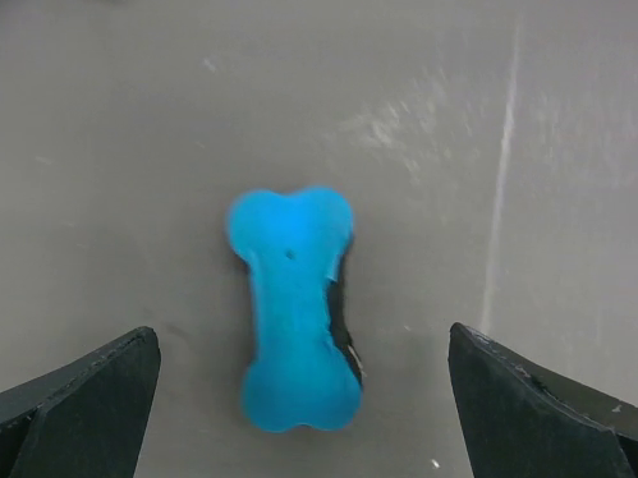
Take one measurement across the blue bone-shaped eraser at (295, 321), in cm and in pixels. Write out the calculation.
Actual size ≈ 7.0 cm
Opposite edges: (287, 194), (303, 426)
Apparent size = sqrt((303 - 287)^2 + (426 - 194)^2) = 233 px
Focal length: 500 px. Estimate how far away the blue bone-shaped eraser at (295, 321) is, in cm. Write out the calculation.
Depth = focal length * actual size / apparent size = 500 * 7.0 / 233 = 15.0 cm
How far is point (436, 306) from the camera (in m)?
0.167
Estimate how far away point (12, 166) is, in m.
0.171
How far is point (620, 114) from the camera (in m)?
0.162
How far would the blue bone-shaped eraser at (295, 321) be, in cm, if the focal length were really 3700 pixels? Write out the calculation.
Depth = focal length * actual size / apparent size = 3700 * 7.0 / 233 = 111.2 cm
